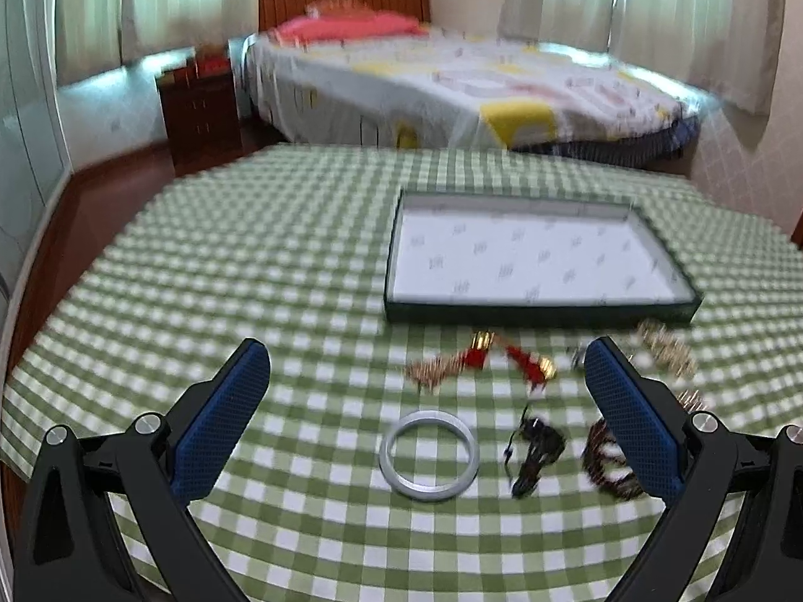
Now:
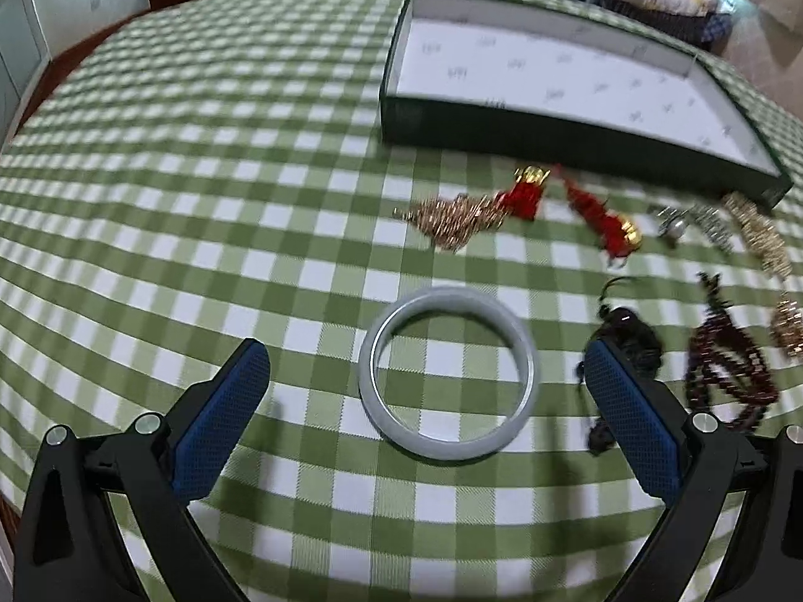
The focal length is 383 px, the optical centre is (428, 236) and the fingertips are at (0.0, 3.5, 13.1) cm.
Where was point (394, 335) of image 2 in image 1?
[398, 438]
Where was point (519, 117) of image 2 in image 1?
[470, 306]
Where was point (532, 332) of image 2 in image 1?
[477, 433]
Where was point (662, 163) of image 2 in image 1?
[583, 315]
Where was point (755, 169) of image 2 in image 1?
[663, 303]
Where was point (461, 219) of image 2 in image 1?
[436, 371]
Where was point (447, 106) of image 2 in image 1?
[426, 306]
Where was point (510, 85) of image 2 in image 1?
[473, 269]
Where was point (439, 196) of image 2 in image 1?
[423, 357]
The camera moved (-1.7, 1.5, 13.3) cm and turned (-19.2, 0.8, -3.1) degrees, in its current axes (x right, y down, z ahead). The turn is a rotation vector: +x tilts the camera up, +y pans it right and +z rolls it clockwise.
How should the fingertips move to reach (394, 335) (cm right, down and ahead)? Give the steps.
In image 1: (398, 438)
Lens distortion: too large to triangulate
Depth by eye ≈ 15.0 cm
Right of the camera = (x - centre x) · depth / focal length = (394 - 428) · 15.0 / 383 = -1.3 cm
Down from the camera = (y - centre y) · depth / focal length = (335 - 236) · 15.0 / 383 = 3.9 cm
From the fingertips = (right, down, depth) - fingertips = (-1.3, 3.9, 15.0) - (0.0, 3.5, 13.1) = (-1.3, 0.4, 1.9) cm
Would closing now pinch that exact spot? no
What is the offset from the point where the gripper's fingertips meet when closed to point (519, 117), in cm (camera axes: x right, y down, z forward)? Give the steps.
In image 1: (470, 306)
Lens distortion: too large to triangulate
Depth by eye ≈ 19.2 cm
Right of the camera ≈ 4.8 cm
Down from the camera ≈ -6.3 cm
From the fingertips = (right, down, depth) - fingertips = (4.8, -6.3, 19.2) - (0.0, 3.5, 13.1) = (4.8, -9.8, 6.1) cm
Would closing now pinch that exact spot? no
